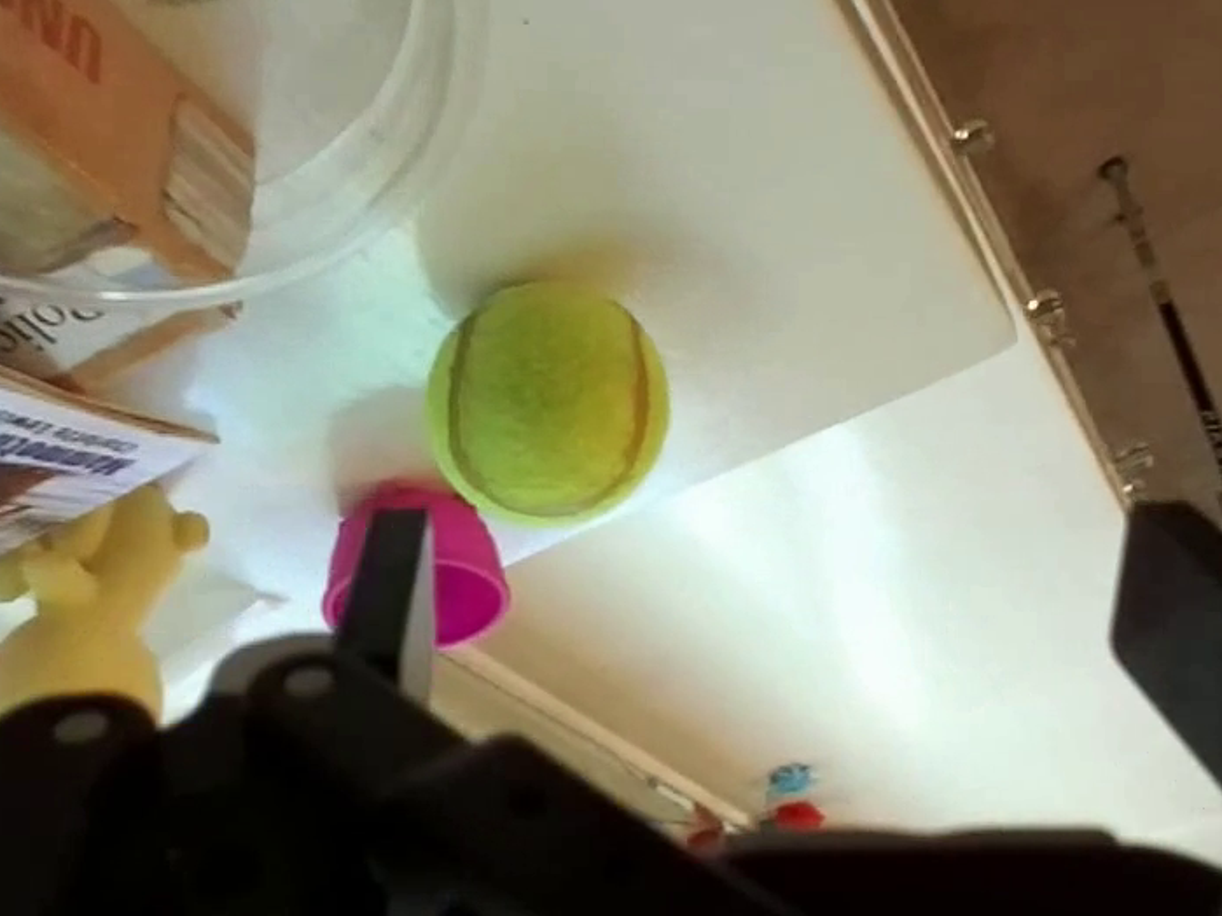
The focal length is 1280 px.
The tennis ball measures 0.06 metres across.
Seen from the camera, the tennis ball lies at a depth of 0.31 metres.
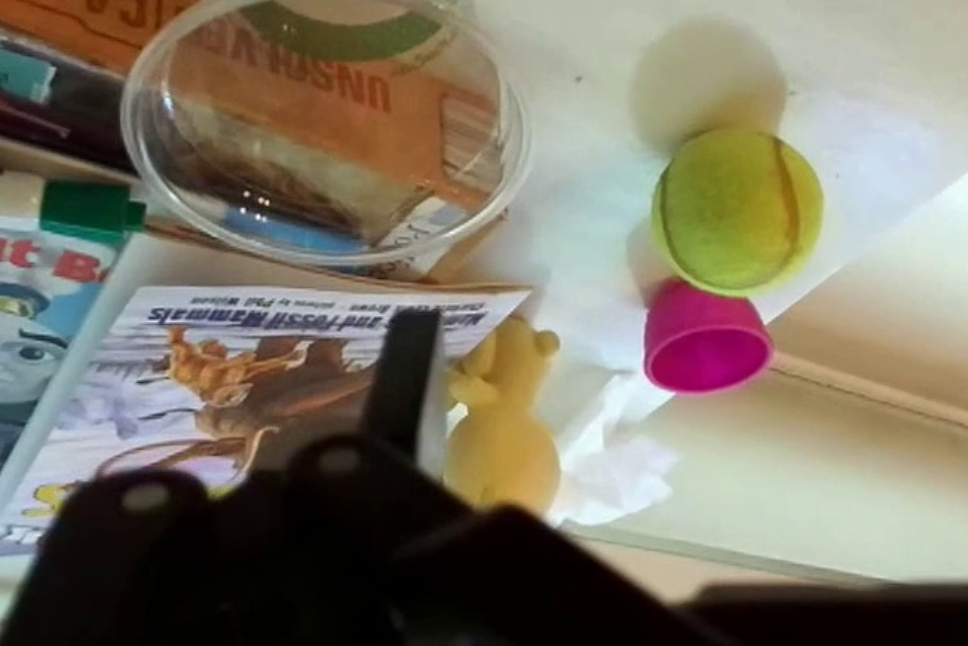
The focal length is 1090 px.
Seen from the camera, the magenta cup lies at a depth of 0.49 metres.
